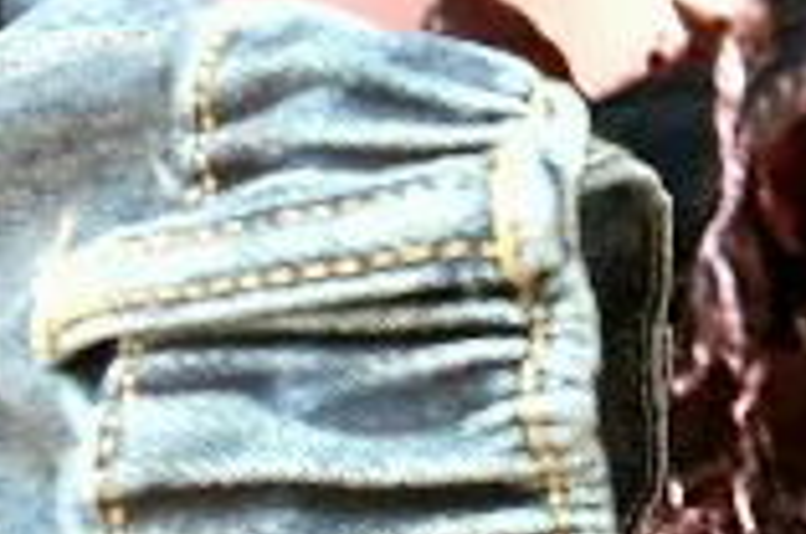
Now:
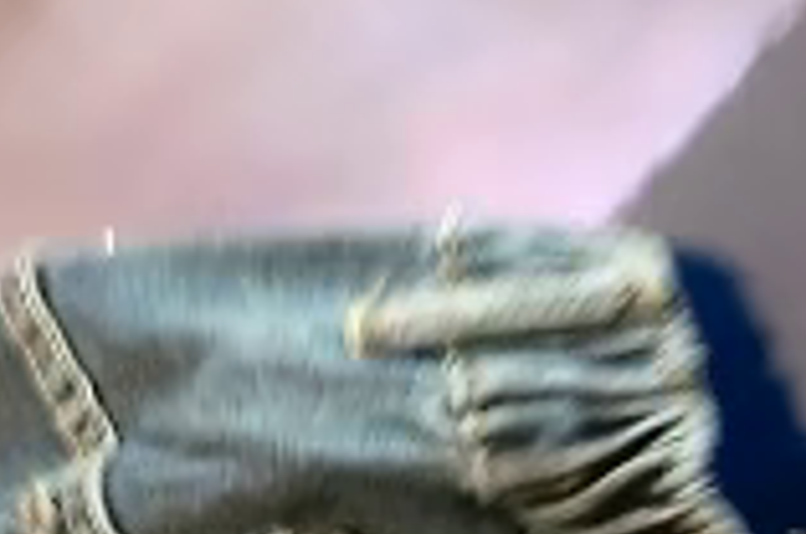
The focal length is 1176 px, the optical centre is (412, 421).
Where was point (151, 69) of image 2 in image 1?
out of view
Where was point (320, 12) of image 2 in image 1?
out of view
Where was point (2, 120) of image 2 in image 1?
out of view
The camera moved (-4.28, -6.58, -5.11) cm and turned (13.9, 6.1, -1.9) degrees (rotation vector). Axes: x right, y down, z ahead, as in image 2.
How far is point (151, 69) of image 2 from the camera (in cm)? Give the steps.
Match in image 1: out of view, so can't triangulate
Estimated depth ~ 28.8 cm
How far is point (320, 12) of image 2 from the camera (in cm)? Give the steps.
Match in image 1: out of view, so can't triangulate
Estimated depth ~ 27.6 cm
